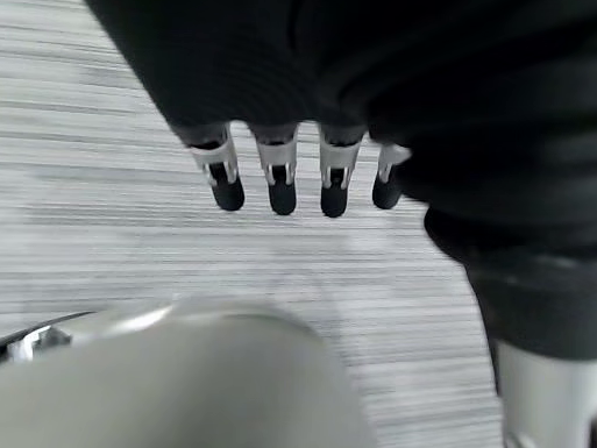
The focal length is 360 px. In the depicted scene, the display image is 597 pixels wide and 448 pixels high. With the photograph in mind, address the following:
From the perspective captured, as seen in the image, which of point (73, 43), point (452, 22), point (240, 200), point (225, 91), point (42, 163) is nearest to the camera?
point (452, 22)

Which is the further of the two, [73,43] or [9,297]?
[73,43]

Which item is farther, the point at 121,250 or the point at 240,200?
the point at 121,250

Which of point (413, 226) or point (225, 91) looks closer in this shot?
point (225, 91)

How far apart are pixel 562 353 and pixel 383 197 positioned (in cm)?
10.5

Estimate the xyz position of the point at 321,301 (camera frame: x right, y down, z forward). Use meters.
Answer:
(0.040, 0.137, 0.626)

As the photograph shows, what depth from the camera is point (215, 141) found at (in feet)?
0.442

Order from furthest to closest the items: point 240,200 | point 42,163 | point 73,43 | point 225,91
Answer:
point 73,43, point 42,163, point 240,200, point 225,91

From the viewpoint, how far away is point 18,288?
1.788 ft

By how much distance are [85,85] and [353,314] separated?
58.8cm

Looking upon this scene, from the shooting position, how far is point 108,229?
1.929 feet

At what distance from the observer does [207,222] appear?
62.2cm

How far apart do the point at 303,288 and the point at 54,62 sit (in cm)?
54.8

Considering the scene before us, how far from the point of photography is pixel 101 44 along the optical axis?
0.664 meters

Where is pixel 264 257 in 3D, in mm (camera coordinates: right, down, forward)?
(-58, 59, 625)

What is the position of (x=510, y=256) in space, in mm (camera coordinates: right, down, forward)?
(32, 5, 53)

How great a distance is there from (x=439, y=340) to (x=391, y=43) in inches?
27.56

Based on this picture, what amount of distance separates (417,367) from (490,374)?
0.512 feet

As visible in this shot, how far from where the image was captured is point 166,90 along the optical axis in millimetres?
80

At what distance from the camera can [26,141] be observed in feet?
1.956

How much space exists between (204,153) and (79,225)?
0.526 meters

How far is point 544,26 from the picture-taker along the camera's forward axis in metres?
0.038

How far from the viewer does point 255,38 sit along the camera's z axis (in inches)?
2.34
